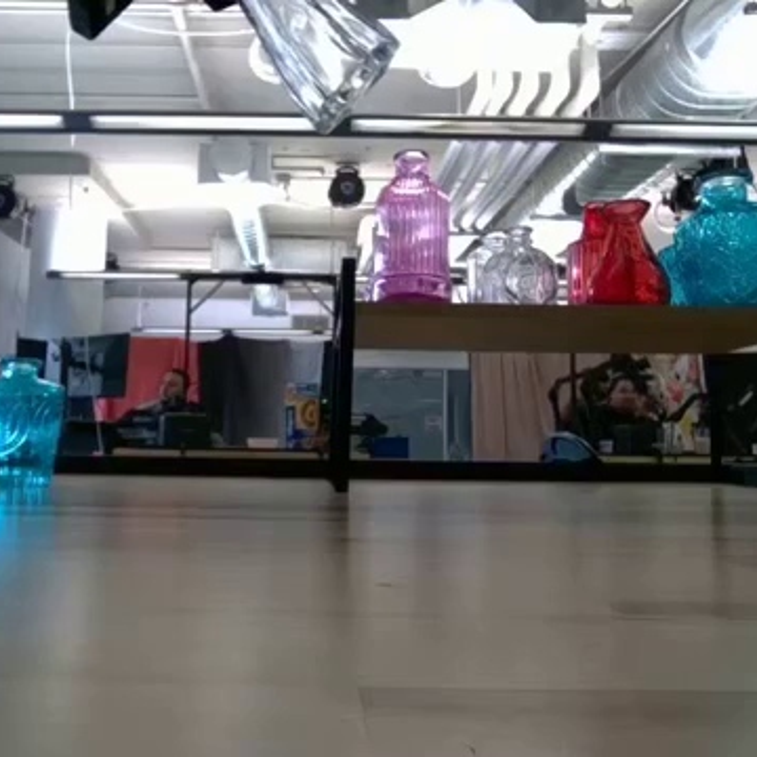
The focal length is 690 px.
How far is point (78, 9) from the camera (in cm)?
44.1
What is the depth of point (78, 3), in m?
0.436
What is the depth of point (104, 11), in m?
0.467
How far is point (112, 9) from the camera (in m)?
0.469
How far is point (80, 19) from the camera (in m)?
0.449
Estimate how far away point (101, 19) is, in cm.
46.7
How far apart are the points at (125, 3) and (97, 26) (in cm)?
2.7
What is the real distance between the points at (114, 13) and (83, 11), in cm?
3.3
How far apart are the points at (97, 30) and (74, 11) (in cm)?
2.1
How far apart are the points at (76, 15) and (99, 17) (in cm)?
2.4
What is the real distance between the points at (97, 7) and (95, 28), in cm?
2.2
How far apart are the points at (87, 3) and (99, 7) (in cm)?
3.5
